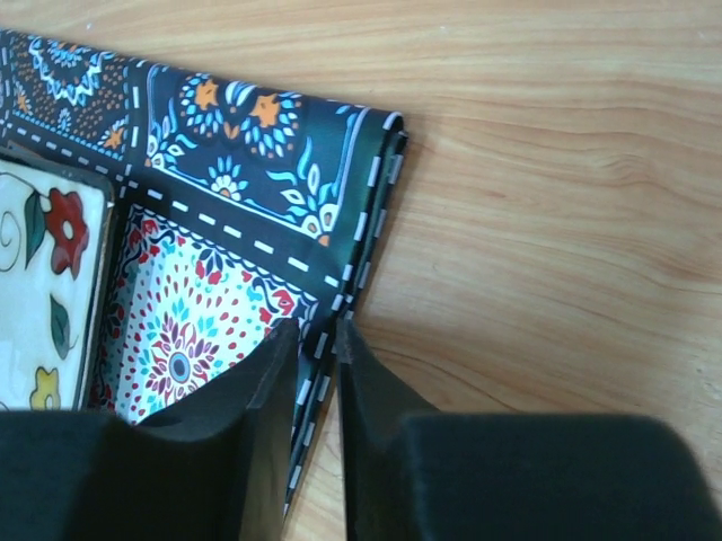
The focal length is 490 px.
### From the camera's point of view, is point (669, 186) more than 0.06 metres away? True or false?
True

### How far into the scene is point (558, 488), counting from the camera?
0.031 metres

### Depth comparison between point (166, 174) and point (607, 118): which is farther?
Point (166, 174)

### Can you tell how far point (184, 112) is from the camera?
0.177 metres

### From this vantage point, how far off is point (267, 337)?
0.125 metres

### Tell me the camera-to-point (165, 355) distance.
0.190 metres

